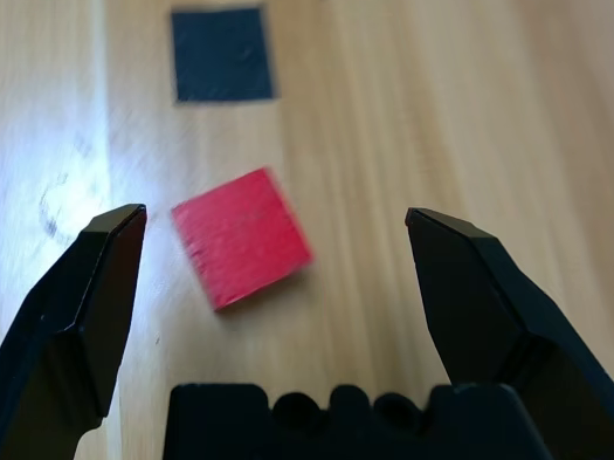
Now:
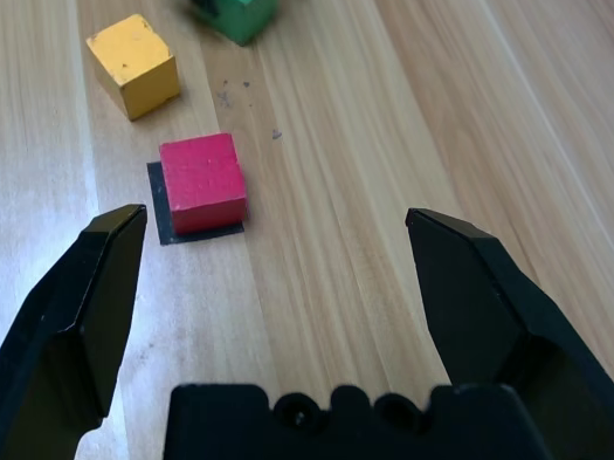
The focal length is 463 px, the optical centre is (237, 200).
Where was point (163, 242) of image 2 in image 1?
[181, 98]
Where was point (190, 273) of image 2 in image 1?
[208, 139]
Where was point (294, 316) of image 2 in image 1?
[330, 201]
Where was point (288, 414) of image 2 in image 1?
on the gripper
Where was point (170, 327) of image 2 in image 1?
[179, 197]
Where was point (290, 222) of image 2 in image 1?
[336, 94]
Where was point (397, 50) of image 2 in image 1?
out of view
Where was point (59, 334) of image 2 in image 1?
on the gripper
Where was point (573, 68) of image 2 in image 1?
out of view
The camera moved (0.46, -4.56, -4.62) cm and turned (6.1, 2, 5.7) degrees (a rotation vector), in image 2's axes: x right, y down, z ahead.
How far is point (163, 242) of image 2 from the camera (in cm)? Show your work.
In image 1: (181, 98)
Lens distortion: small
With the camera's turn undone = (181, 98) rotated by (-6.1, -2, -5.7) degrees = (158, 155)
Parallax in y = 155 - 242 = -87 px
Pixels from centre = 155 - 200 = -45 px
Depth = (focal length · move down - pixels from centre · move ahead) / parallax = (463 · (-4.56) - (-45) · (-4.62)) / (-87) = (-2111.28 - 207.9) / (-87) = -2319.18 / (-87) = 26.7 cm
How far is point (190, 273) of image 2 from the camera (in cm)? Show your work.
In image 1: (208, 139)
Lens distortion: small
With the camera's turn undone = (208, 139) rotated by (-6.1, -2, -5.7) degrees = (189, 192)
Parallax in y = 192 - 273 = -81 px
Pixels from centre = 192 - 200 = -8 px
Depth = (focal length · move down - pixels from centre · move ahead) / parallax = (463 · (-4.56) - (-8) · (-4.62)) / (-81) = (-2111.28 - 36.96) / (-81) = -2148.24 / (-81) = 26.5 cm
